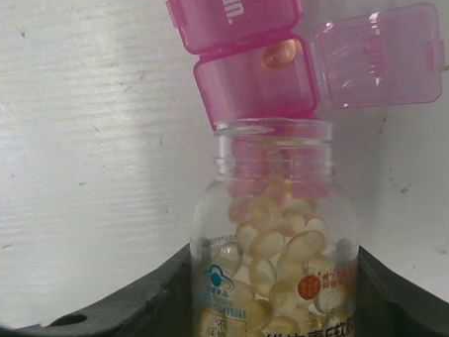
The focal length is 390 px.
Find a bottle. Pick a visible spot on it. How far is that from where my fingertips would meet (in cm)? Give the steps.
Where the fingertips would meet: pixel (274, 245), depth ≈ 14.9 cm
Bottle: pixel (275, 244), depth ≈ 9.6 cm
Ahead = object depth − fingertip depth = 9.6 − 14.9 = -5.3 cm
Right of the fingertips ≈ 0.1 cm
Down from the fingertips ≈ -0.7 cm
Distance = √(ahead² + right² + down²) = √((-5.3)² + 0.1² + (-0.7)²) = 5.3 cm
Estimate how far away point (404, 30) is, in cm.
10.8
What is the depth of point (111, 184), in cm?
16.7
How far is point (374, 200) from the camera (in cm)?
17.7
